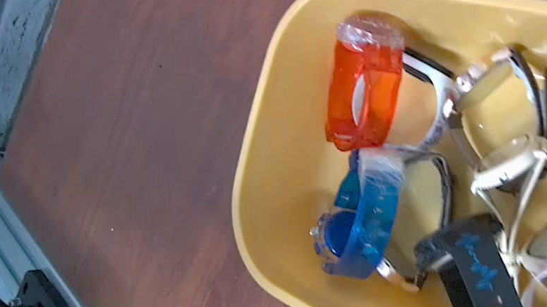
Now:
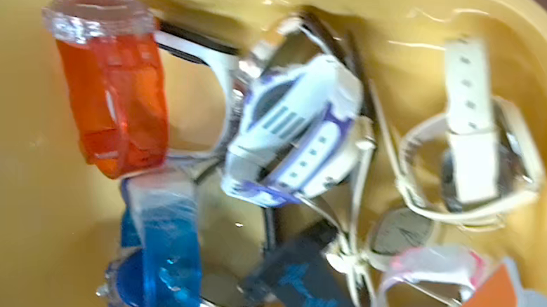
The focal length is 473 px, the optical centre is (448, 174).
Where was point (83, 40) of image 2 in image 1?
[358, 45]
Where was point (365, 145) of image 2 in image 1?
[540, 155]
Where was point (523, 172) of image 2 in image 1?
out of view
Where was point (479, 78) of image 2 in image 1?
out of view
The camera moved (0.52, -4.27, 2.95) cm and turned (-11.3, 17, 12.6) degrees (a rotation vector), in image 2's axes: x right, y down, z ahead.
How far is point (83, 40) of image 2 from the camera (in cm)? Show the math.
Same point in image 1: (358, 45)
Lens distortion: small, but non-square pixels can throw off triangulation
Depth by eye ≈ 18.4 cm
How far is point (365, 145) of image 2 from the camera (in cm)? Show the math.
Same point in image 1: (540, 155)
Lens distortion: small
Corrected for the turn = (540, 155) rotated by (11.3, -17, -12.6) degrees = (383, 56)
Disparity in y = 56 - 145 = -89 px
Pixels from centre = 56 - 174 = -118 px
Depth = (focal length * move down - pixels from centre * move ahead) / disparity = (473 * (-4.27) - (-118) * 2.95) / (-89) = (-2019.71 - (-348.1)) / (-89) = -1671.61 / (-89) = 18.8 cm
